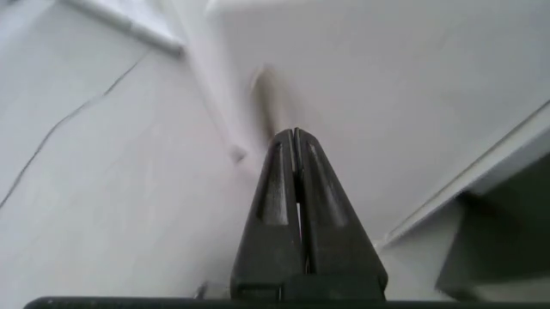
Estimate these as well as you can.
**How far is the point at (450, 224) from where the picture was taken? Use centimetres. Roughly is fine. Format: JSON**
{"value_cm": 86}

**Kindly provide the distance between the point at (450, 224) and the point at (235, 193). Use centimetres. Roughly is fine. Format: JSON**
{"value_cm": 69}

**Estimate the camera's range to the point at (235, 193). Use centimetres. Roughly is fine. Format: JSON**
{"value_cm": 93}

